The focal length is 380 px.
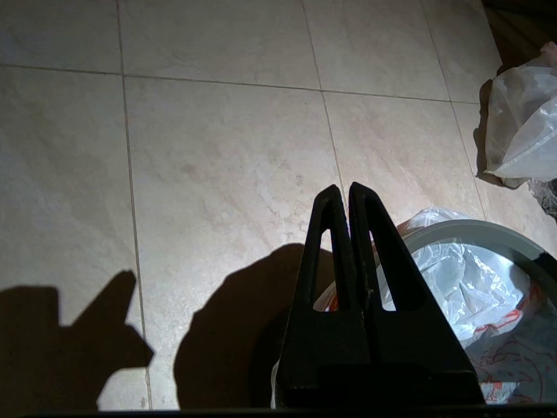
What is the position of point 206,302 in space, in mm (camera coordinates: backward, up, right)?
(-480, -118, -89)

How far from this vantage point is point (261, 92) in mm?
602

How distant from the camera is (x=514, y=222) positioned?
70.9cm

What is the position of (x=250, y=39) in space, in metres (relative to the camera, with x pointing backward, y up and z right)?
(-0.627, 0.278, -0.045)

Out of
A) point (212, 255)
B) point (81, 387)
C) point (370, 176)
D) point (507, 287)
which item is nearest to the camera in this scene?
point (507, 287)

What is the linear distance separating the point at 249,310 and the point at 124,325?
148mm

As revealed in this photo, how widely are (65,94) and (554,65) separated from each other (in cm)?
82.0

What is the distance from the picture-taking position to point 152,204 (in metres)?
0.495

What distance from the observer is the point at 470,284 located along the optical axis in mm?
254

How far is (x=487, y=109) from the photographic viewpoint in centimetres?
77.0

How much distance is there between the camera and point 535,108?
636 millimetres

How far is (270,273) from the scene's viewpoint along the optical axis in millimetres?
519

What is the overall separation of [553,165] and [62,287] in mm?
768

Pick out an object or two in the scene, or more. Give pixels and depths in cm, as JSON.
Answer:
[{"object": "full trash bag", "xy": [554, 128], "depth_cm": 57.5}]

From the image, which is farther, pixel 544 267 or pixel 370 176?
pixel 370 176

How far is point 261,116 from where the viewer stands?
0.588 meters

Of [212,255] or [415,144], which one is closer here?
[212,255]

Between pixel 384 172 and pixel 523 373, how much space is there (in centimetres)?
42.6
